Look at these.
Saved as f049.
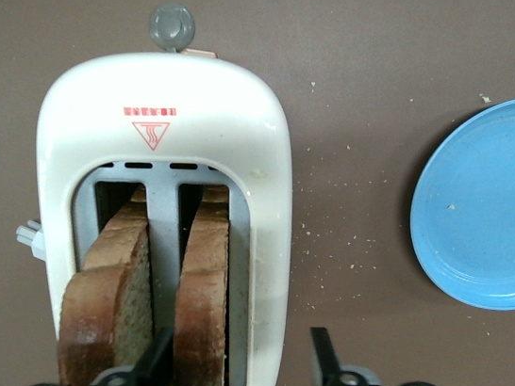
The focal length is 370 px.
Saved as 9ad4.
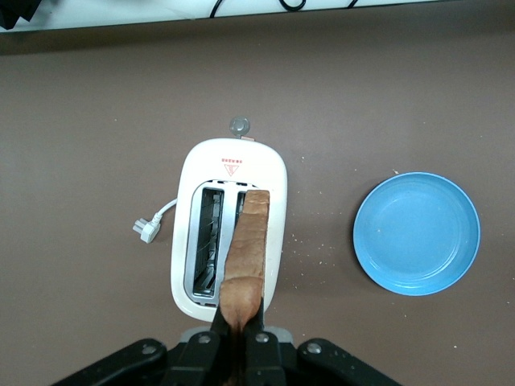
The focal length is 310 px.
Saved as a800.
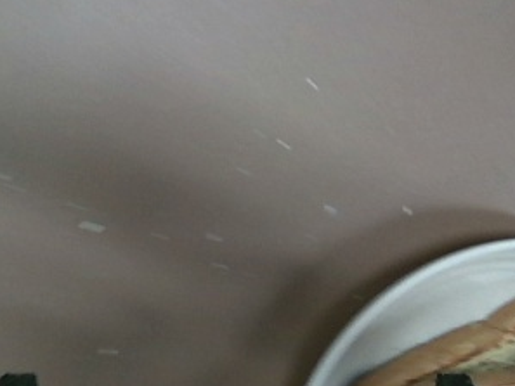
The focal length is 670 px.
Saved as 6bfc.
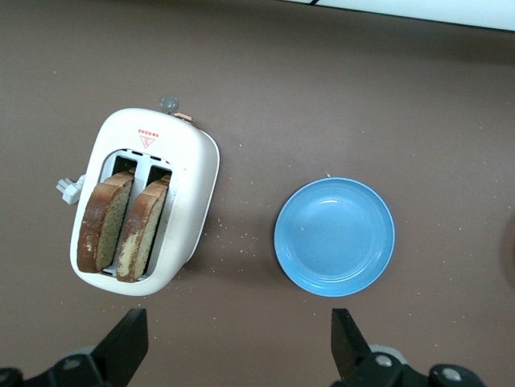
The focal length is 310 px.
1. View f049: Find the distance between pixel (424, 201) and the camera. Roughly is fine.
About 329 mm
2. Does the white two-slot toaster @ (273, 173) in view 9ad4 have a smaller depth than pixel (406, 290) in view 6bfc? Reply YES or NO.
YES
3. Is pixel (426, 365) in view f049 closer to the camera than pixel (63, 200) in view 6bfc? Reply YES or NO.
YES
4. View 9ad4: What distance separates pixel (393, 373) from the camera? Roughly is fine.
About 528 mm
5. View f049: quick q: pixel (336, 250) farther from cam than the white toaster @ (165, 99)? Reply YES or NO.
YES
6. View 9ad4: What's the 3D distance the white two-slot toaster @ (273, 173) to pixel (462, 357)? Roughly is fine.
About 474 mm
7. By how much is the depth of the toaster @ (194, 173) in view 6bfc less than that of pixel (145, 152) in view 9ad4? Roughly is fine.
160 mm
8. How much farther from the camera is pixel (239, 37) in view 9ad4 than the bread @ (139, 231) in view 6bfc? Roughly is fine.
210 mm
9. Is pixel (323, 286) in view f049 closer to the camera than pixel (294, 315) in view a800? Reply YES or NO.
NO
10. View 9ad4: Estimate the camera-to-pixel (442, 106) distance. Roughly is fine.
About 506 mm
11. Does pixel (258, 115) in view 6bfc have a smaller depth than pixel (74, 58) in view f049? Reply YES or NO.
NO
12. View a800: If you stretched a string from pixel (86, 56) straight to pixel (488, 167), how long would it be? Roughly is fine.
About 176 mm
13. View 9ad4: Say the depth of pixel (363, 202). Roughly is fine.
About 489 mm
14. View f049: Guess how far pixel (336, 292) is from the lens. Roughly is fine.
About 365 mm
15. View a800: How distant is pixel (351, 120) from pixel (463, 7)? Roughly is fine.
About 67 mm
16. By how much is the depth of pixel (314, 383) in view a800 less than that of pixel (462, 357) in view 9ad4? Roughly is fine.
241 mm
